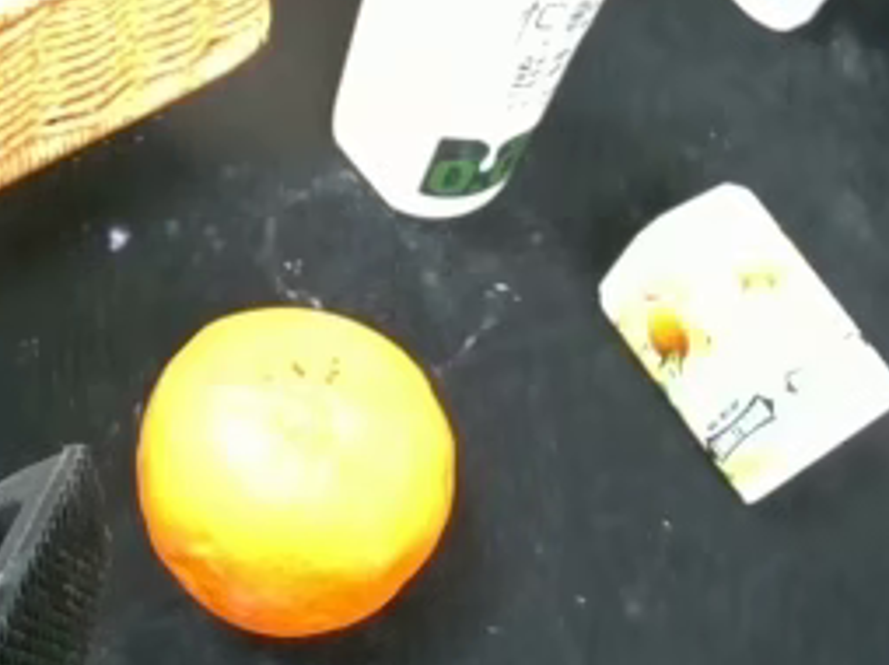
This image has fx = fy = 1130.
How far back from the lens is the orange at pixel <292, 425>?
9.1 inches.

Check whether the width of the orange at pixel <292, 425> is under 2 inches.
No.

